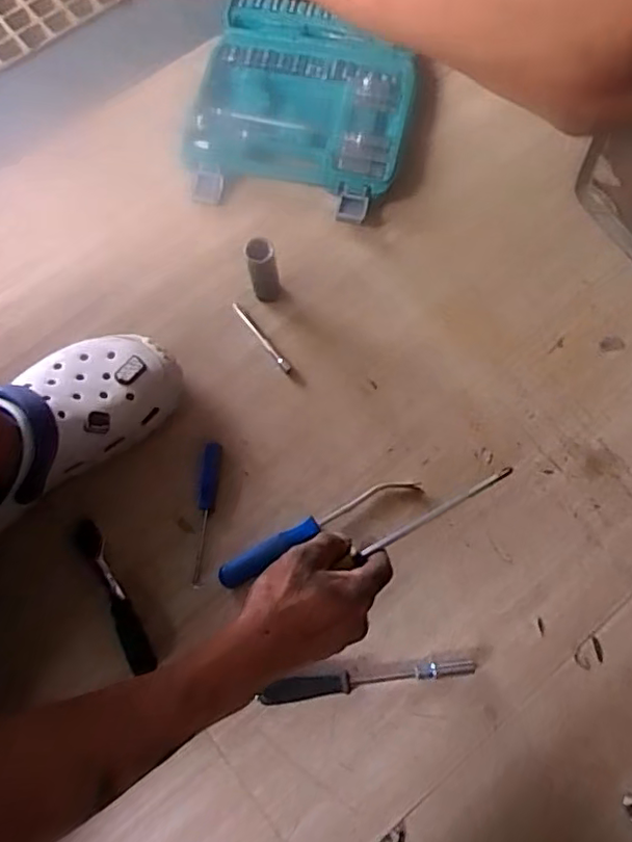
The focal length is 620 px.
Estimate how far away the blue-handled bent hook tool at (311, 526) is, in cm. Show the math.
Edge pixels: (219, 581), (411, 482)
Real span parallel to the image plane: about 19.8 cm
Apparent span = sqrt((411 - 219)^2 + (581 - 482)^2) = 216 px
Distance = focal length * real span / apparent span = 620 * 19.8 / 216 = 56.8 cm
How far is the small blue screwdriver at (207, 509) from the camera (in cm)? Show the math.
Edge pixels: (212, 441), (197, 586)
Real span parallel to the image plane: about 13.5 cm
Apparent span = sqrt((212 - 197)^2 + (586 - 441)^2) = 146 px
Distance = focal length * real span / apparent span = 620 * 13.5 / 146 = 57.3 cm
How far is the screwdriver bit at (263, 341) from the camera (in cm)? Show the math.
Edge pixels: (232, 303), (291, 374)
Real span parallel to the image plane: about 9.5 cm
Apparent span = sqrt((291 - 232)^2 + (374 - 303)^2) = 92 px
Distance = focal length * real span / apparent span = 620 * 9.5 / 92 = 64.0 cm
